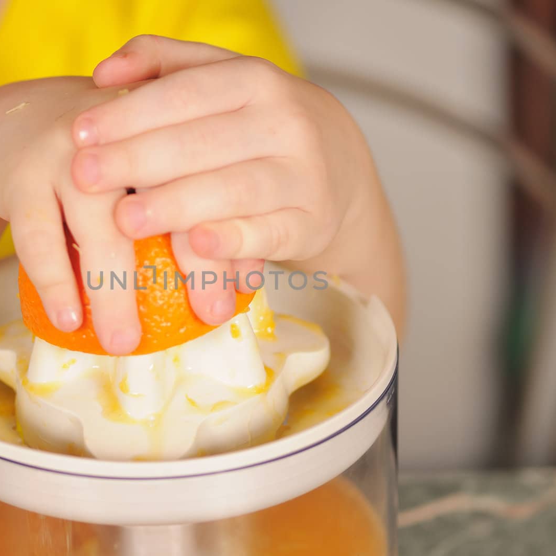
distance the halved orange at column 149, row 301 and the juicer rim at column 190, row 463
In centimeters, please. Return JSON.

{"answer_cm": 6.4}

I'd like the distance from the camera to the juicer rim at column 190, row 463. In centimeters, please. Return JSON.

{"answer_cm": 37.0}

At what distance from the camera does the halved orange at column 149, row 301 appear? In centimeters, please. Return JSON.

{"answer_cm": 41.3}

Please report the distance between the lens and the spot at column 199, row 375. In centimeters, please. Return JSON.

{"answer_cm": 44.9}

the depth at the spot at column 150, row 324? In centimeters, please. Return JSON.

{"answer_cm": 41.6}

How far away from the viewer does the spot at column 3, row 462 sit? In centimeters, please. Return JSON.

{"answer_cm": 38.4}

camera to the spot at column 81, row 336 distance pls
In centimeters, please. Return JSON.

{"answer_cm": 42.0}

